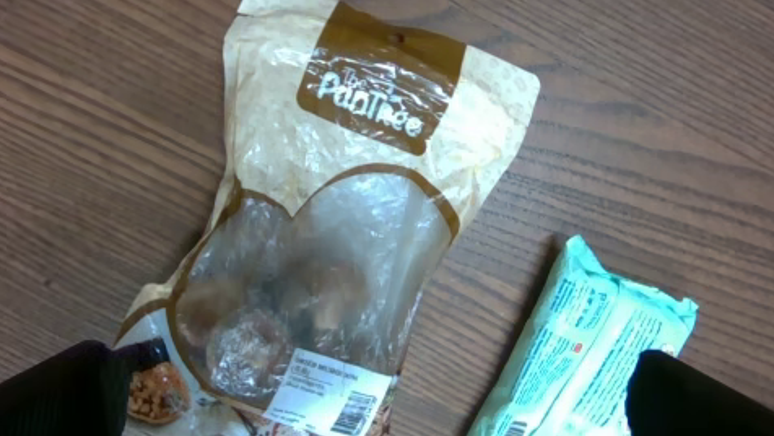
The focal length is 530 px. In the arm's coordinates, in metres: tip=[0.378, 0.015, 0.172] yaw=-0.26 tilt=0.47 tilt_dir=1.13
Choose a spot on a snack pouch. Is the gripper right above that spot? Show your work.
Snack pouch: at (379, 113)
Where the gripper would land: (340, 261)
Error right in the picture ≈ 0.018 m
Error up in the picture ≈ 0.070 m
Picture right, in the arm's axes = (cos(yaw), sin(yaw)) = (cos(-0.26), sin(-0.26)) = (0.966, -0.257)
Picture up, in the arm's axes = (-sin(yaw), cos(yaw)) = (0.257, 0.966)
Move = error right × picture right + error up × picture up = 0.018 × (0.966, -0.257) + 0.070 × (0.257, 0.966) = (0.035, 0.063) m
New position = tip + move = (0.378, 0.015) + (0.035, 0.063) = (0.413, 0.078) m
Distance to move = √(0.035² + 0.063²) = 0.072 m
Lined up (within 0.02 m)? 0.072 ≥ 0.02, so no
